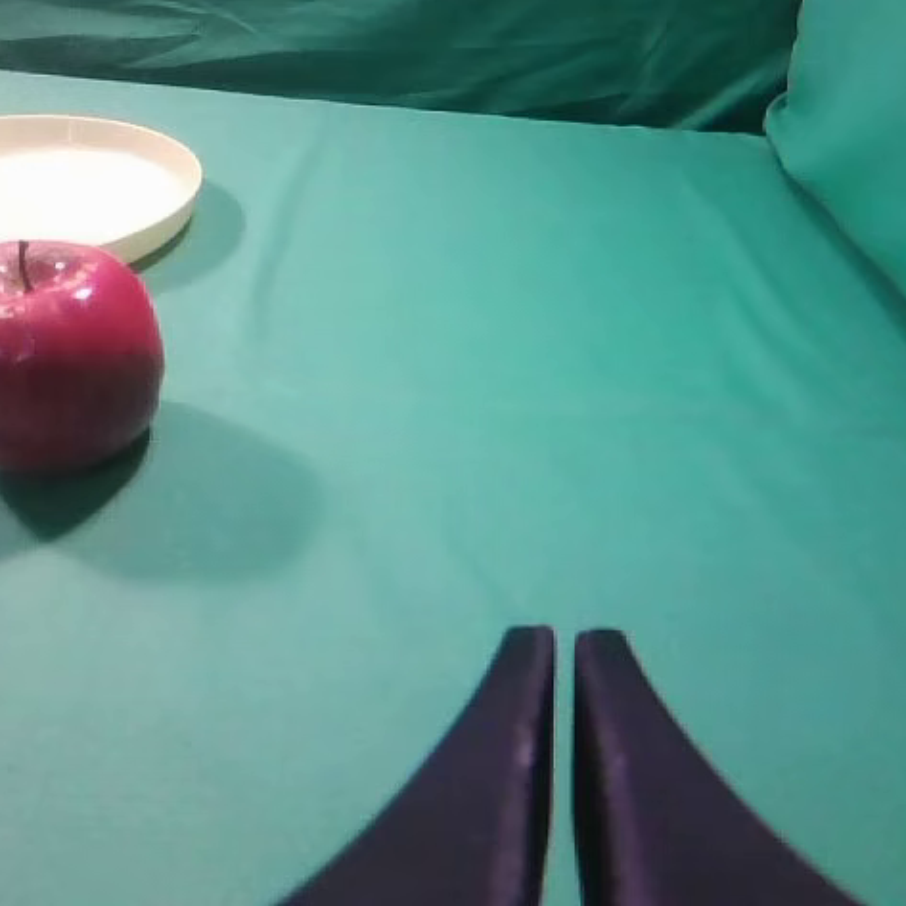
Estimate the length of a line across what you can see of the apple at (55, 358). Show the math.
True span: about 7.9 cm
Edges: (55, 242), (55, 472)
Span in the image = 472 - 242 = 230 px
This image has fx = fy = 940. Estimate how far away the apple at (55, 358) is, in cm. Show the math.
Distance = focal length * true span / span in the image = 940 * 7.9 / 230 = 32.3 cm
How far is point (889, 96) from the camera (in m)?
0.487
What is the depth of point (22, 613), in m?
0.288
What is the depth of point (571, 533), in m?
0.335
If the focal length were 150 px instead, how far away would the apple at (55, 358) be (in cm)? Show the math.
Distance = focal length * true span / span in the image = 150 * 7.9 / 230 = 5.2 cm
